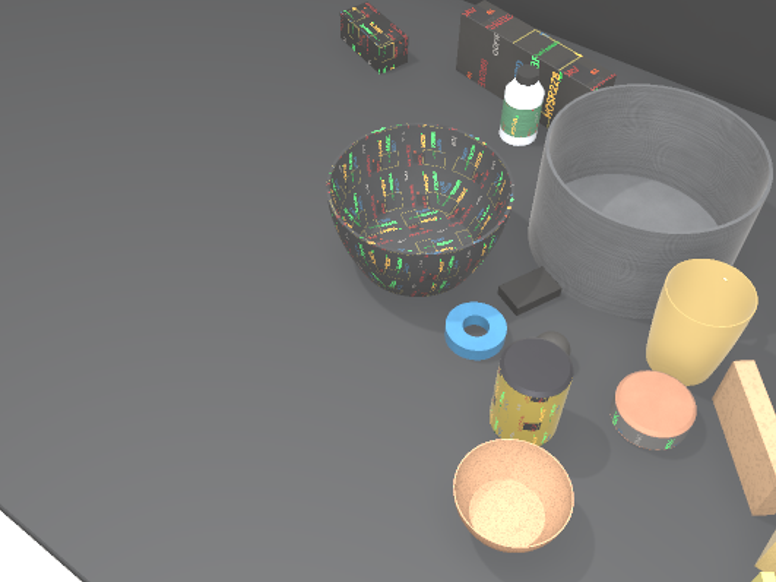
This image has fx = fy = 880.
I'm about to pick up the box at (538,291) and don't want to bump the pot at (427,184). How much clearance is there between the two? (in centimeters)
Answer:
3.4
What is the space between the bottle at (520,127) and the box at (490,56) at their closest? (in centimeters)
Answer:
1.3
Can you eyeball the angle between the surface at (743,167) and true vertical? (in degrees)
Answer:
0
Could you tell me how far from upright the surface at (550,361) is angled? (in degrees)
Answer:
90
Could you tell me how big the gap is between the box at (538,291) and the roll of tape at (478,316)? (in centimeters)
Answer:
2.4
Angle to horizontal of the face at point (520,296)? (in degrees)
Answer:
1
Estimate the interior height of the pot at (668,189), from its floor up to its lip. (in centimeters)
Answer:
14.8
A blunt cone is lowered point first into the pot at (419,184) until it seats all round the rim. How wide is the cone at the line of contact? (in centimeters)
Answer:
21.5
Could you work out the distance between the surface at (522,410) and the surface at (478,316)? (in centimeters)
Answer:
17.9
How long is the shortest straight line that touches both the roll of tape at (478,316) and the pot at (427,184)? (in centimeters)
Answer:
2.7
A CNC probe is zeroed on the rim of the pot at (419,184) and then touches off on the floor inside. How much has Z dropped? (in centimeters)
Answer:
11.4
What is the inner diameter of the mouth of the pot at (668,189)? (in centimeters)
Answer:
24.6
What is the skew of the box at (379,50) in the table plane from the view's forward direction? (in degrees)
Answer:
35
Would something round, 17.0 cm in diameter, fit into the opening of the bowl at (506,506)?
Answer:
Nope.
